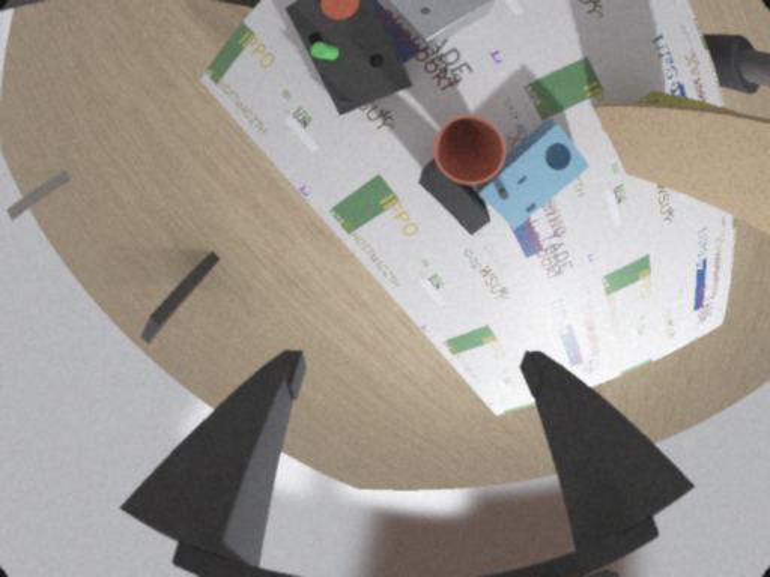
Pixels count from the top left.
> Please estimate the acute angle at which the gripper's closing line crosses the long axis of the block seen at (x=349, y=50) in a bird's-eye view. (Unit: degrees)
66
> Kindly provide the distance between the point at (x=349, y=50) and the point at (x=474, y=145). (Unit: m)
0.177
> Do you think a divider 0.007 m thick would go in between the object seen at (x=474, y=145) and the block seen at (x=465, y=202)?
yes
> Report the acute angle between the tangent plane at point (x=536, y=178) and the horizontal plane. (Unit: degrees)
0
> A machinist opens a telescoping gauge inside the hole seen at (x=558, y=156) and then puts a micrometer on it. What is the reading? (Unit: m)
0.032
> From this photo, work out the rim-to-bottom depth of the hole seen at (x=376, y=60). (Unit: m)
0.019
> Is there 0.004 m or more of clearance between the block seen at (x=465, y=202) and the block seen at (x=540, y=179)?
yes
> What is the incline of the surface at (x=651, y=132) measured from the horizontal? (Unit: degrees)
75
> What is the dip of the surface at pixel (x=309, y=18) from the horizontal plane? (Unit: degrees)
0
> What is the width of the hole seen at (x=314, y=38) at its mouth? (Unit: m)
0.016
